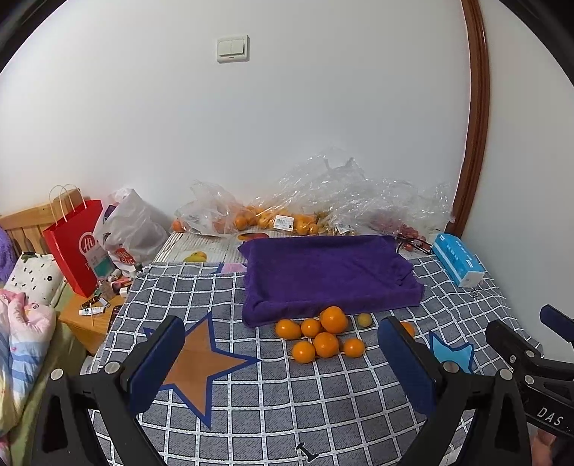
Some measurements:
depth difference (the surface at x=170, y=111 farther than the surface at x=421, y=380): 48.2 cm
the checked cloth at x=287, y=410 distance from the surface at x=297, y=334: 12.4 cm
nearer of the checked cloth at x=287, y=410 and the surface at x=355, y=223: the checked cloth at x=287, y=410
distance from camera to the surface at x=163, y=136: 57.8 cm
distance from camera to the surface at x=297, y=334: 33.2 cm
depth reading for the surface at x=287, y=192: 61.7 cm
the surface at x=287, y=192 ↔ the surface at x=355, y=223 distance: 19.9 cm
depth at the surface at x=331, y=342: 30.6 cm
